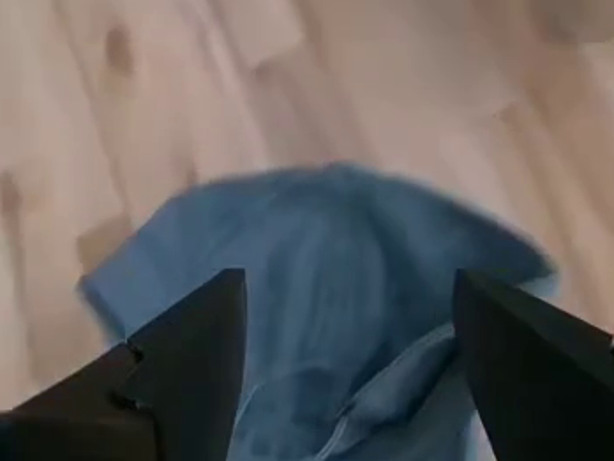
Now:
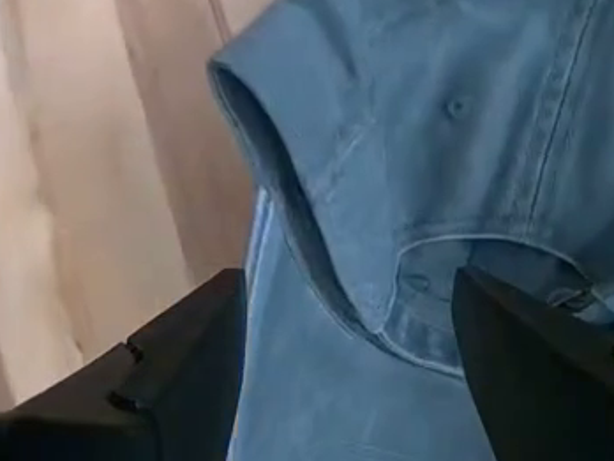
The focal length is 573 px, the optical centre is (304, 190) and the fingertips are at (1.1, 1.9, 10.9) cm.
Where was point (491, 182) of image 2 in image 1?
[304, 328]
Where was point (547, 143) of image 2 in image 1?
[337, 296]
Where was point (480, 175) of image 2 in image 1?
[297, 324]
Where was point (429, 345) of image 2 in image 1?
[272, 452]
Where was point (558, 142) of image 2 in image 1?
[341, 295]
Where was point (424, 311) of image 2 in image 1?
[268, 427]
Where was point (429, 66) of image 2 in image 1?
[253, 260]
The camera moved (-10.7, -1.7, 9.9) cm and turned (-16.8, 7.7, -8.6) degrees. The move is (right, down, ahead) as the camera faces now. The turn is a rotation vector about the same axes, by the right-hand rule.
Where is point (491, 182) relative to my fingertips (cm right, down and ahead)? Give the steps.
Match in image 1: (304, 328)
Lens distortion: small
Corrected for the turn = (304, 328) rotated by (16.8, -7.7, 8.6) degrees = (219, 151)
Shift in x = 219 - 491 = -272 px
Pixels from centre = 219 - 304 = -85 px
Depth = (focal length · move right - pixels from centre · move ahead) / shift = (573 · (-10.7) - (-85) · 9.9) / (-272) = (-6131.1 - (-841.5)) / (-272) = -5289.6 / (-272) = 19.4 cm
Right of the camera = (x - centre x) · depth / focal length = (491 - 304) · 19.4 / 573 = 6.3 cm
Down from the camera = (y - centre y) · depth / focal length = (182 - 190) · 19.4 / 573 = -0.3 cm
From the fingertips = (right, down, depth) - fingertips = (6.3, -0.3, 19.4) - (1.1, 1.9, 10.9) = (5.2, -2.2, 8.5) cm
Between the fingers? no
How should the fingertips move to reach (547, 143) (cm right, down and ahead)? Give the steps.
Match in image 1: (337, 296)
Lens distortion: small
Corrected for the turn = (337, 296) rotated by (16.8, -7.7, 8.6) degrees = (256, 125)
Shift in x = 256 - 547 = -291 px
Pixels from centre = 256 - 304 = -48 px
Depth = (focal length · move right - pixels from centre · move ahead) / shift = (573 · (-10.7) - (-48) · 9.9) / (-291) = (-6131.1 - (-475.2)) / (-291) = -5655.9 / (-291) = 19.4 cm
Right of the camera = (x - centre x) · depth / focal length = (547 - 304) · 19.4 / 573 = 8.2 cm
Down from the camera = (y - centre y) · depth / focal length = (143 - 190) · 19.4 / 573 = -1.6 cm
From the fingertips = (right, down, depth) - fingertips = (8.2, -1.6, 19.4) - (1.1, 1.9, 10.9) = (7.1, -3.5, 8.5) cm
Between the fingers? no
